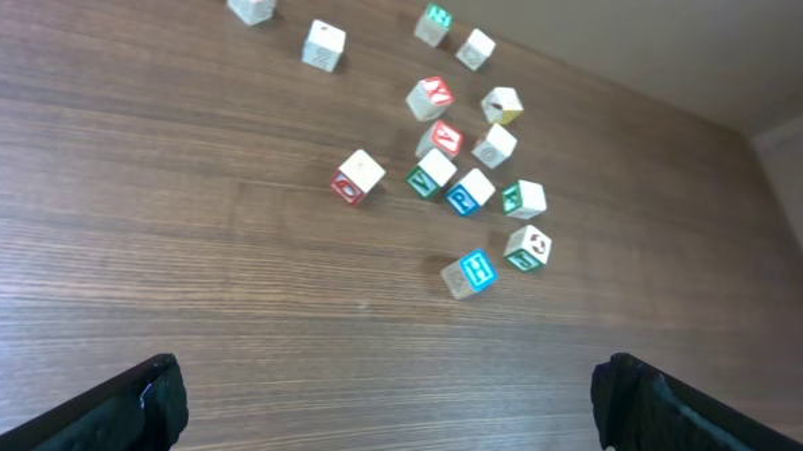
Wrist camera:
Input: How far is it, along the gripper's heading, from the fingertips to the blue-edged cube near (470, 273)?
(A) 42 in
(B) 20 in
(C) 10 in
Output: C
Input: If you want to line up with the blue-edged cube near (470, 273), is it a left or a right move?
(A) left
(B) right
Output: B
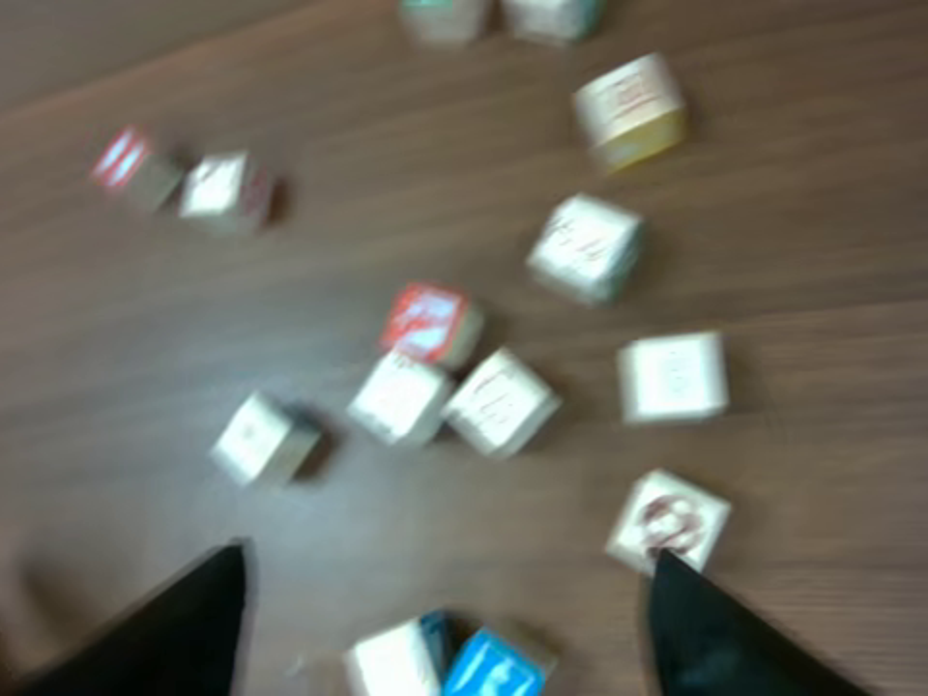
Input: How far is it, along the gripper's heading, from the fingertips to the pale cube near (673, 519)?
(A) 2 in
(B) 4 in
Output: B
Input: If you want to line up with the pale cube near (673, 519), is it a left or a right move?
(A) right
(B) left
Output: A
